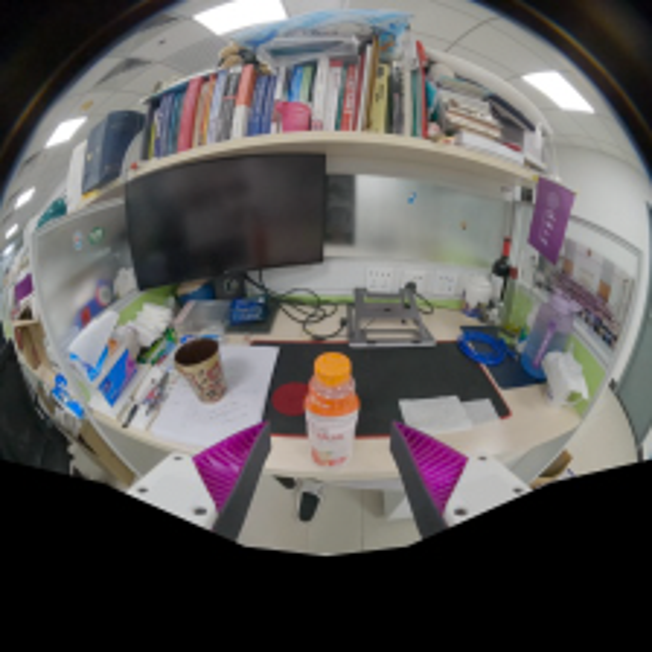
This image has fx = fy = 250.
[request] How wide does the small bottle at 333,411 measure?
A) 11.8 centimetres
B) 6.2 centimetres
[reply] B
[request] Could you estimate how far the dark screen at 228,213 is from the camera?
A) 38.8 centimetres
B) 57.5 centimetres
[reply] B
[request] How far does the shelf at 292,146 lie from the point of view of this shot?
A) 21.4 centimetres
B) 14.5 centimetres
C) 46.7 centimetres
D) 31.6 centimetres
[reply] C
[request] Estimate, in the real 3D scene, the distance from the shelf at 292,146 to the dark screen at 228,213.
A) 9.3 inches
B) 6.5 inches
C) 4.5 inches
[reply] A
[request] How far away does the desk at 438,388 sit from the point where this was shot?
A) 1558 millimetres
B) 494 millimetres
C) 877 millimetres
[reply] B
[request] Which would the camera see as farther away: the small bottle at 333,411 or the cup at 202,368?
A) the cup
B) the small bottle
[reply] A
